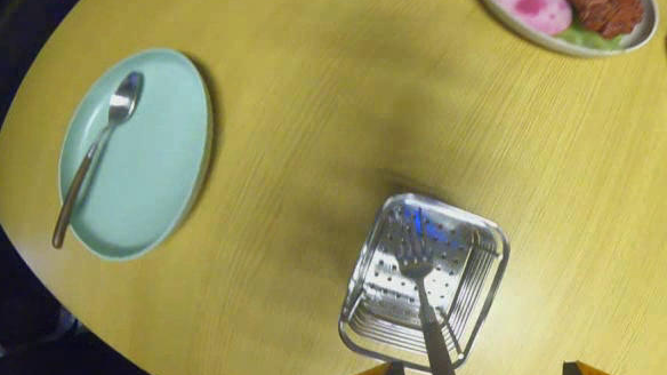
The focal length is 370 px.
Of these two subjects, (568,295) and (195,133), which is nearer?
(568,295)

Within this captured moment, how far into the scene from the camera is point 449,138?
0.930 feet

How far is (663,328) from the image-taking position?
0.213m

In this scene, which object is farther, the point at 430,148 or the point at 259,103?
the point at 259,103

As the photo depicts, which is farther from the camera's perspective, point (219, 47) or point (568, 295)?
point (219, 47)

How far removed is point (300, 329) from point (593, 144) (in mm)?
301

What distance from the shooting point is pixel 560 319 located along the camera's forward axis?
0.786ft

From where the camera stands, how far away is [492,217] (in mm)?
265

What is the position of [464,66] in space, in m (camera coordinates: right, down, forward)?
(0.102, -0.121, 0.293)

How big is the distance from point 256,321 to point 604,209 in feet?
1.023

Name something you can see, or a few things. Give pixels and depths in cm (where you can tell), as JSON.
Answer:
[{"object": "pale green plate", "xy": [153, 168]}, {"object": "round wooden table", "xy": [303, 145], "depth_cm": 31.2}, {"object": "spoon", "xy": [96, 150]}, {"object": "metal cutlery holder", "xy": [435, 285]}, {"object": "fork", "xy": [436, 340]}]

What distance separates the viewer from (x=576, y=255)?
9.68 inches

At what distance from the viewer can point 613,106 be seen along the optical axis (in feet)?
0.849

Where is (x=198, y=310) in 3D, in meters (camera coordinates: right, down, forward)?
(-0.131, 0.113, 0.306)

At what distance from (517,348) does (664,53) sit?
0.376 m

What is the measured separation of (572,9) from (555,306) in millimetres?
317

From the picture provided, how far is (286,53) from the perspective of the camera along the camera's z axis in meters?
0.332

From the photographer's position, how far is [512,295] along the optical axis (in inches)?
9.92
